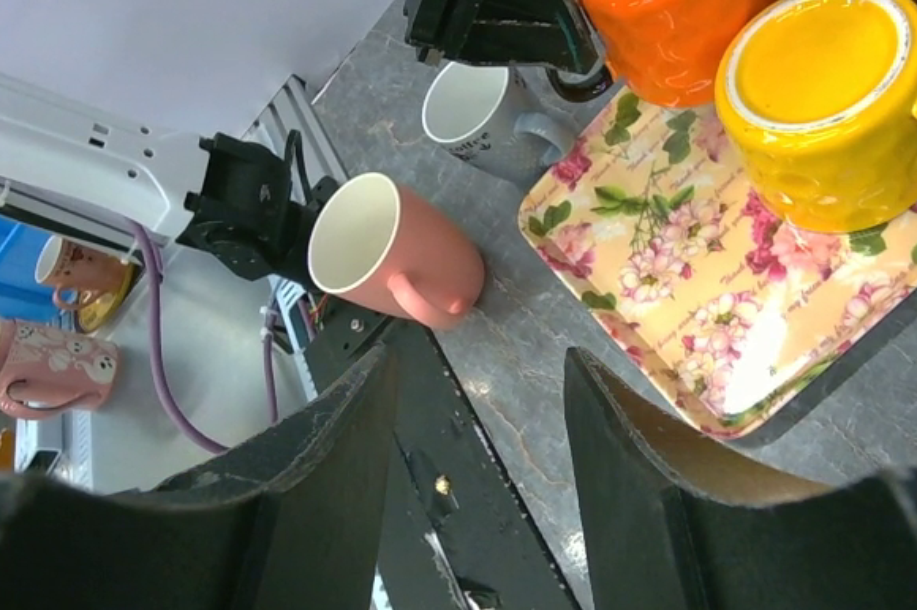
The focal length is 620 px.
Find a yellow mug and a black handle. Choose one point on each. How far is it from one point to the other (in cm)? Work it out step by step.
Yellow mug: at (833, 109), depth ≈ 24.3 cm
Black handle: at (581, 92), depth ≈ 34.0 cm
Offset in the image plane ≈ 9.3 cm
Depth offset = 34.0 − 24.3 = 9.7 cm
Total distance = √(offset in the image plane² + depth offset²) = √(9.3² + 9.7²) = 13.4 cm
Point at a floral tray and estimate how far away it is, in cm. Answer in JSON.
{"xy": [732, 305], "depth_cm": 32.7}
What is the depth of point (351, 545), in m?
0.097
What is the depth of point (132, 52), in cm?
65.4
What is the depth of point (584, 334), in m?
0.380
